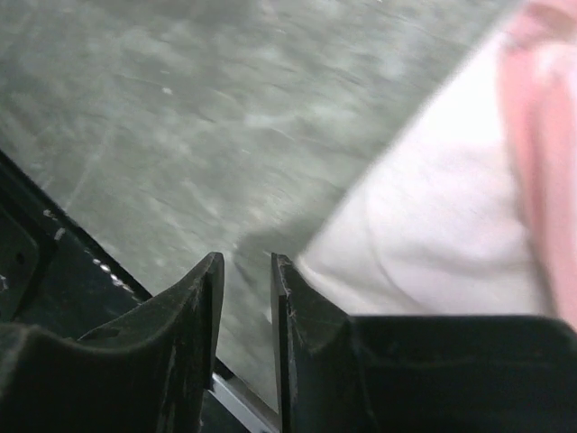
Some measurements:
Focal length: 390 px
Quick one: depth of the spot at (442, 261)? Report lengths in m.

0.135 metres.

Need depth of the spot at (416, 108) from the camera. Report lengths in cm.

13.0 centimetres.

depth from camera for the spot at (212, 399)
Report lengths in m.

0.173 metres.

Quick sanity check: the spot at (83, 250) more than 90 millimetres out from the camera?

Yes.

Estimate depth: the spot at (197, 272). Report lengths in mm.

123 millimetres.

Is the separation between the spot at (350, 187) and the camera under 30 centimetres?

Yes.

